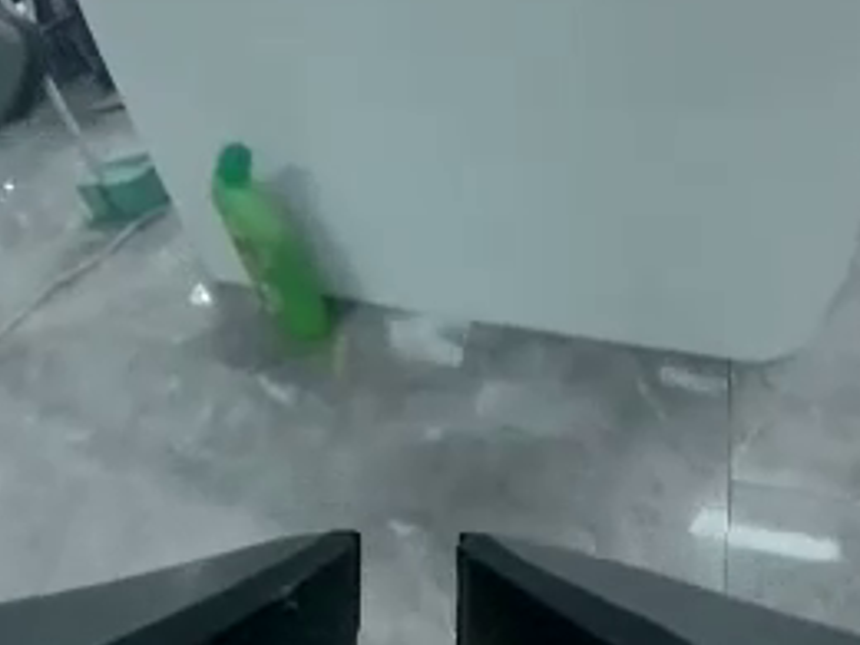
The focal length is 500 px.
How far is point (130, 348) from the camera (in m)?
0.606
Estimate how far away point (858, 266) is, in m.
0.473
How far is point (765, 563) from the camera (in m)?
0.300
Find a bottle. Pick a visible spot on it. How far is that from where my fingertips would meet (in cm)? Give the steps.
Where the fingertips would meet: at (377, 548), depth ≈ 10.7 cm
Bottle: at (272, 239), depth ≈ 47.2 cm
Ahead = object depth - fingertip depth = 47.2 - 10.7 = 36.5 cm
Right of the fingertips ≈ -12.5 cm
Down from the fingertips ≈ -12.5 cm
Distance = sqrt(ahead^2 + right^2 + down^2) = sqrt(36.5^2 + (-12.5)^2 + (-12.5)^2) = 40.6 cm
